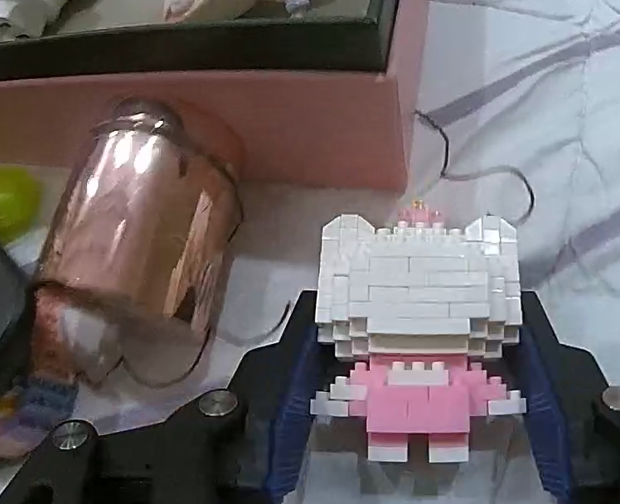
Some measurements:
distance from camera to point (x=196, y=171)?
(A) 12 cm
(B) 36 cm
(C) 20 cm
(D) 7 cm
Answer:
(A)
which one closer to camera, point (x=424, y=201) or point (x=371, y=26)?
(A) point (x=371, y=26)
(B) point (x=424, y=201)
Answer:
(A)
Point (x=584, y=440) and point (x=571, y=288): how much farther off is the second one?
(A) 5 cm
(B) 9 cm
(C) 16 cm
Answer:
(A)
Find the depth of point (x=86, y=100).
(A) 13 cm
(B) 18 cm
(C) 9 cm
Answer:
(A)
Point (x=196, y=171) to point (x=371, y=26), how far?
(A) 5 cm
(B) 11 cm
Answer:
(A)
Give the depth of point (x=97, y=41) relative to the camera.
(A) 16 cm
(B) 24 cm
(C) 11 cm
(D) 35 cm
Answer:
(C)
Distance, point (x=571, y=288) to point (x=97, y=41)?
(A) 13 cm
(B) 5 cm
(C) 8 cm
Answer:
(A)
